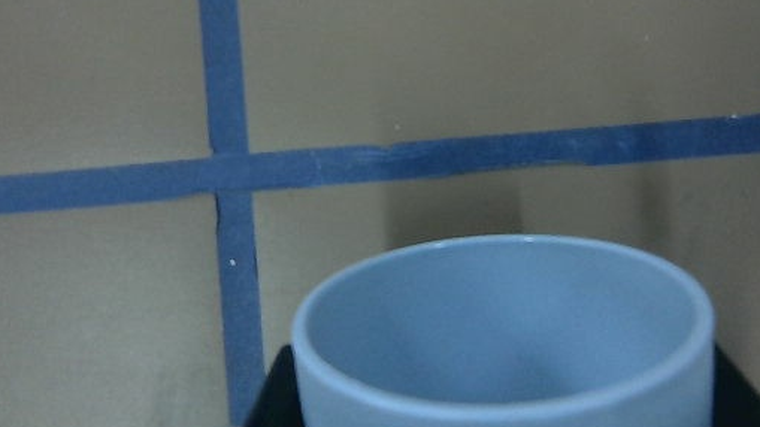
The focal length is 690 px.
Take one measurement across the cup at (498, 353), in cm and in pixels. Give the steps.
Actual span ~ 8.0 cm
Edge pixels: (294, 353), (711, 353)
Span in the image = 711 - 294 = 417 px
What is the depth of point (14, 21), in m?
0.18
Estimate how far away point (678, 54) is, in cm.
17.8
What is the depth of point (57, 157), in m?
0.18
